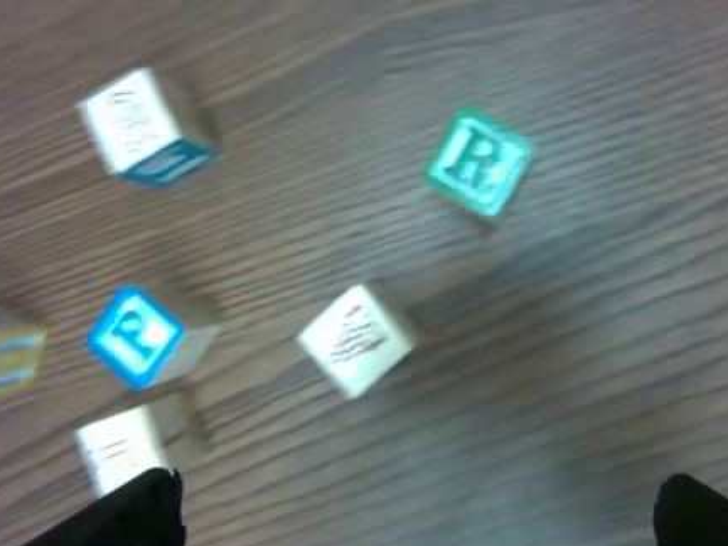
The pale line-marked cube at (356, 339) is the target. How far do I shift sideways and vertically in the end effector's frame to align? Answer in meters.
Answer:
Left: 0.028 m, then down: 0.022 m
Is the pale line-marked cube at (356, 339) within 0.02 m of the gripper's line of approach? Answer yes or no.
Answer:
No
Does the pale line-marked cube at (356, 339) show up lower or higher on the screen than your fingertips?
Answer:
Higher
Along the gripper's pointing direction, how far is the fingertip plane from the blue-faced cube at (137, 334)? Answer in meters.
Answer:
0.108 m
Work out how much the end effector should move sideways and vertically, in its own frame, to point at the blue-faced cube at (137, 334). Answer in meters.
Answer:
Left: 0.111 m, then down: 0.025 m
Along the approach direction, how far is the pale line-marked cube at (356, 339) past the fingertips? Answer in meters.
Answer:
0.099 m
